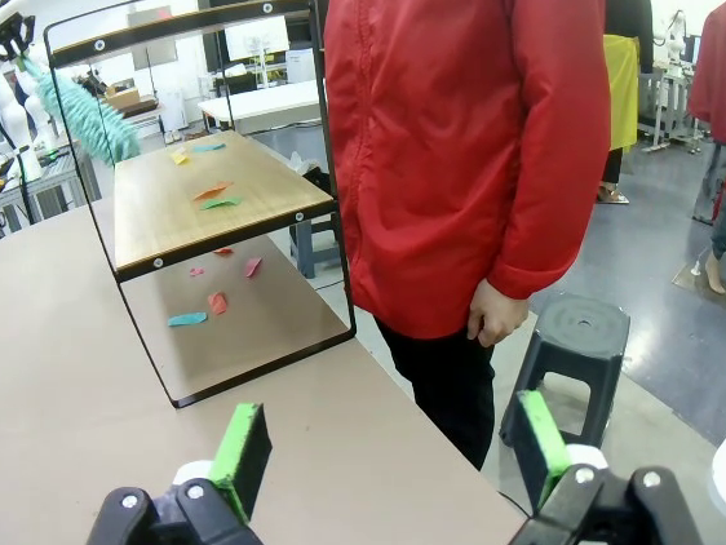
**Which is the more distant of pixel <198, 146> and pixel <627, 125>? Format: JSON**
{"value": "pixel <627, 125>"}

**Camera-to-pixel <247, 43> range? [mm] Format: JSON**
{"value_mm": 4805}

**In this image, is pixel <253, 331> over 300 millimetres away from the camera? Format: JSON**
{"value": true}

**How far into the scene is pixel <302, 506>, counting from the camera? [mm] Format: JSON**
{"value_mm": 328}

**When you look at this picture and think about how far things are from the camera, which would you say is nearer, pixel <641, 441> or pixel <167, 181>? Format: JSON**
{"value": "pixel <167, 181>"}

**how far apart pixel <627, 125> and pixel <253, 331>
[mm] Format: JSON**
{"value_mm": 2947}

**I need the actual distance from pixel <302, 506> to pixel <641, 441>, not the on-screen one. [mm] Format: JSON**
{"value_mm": 1285}

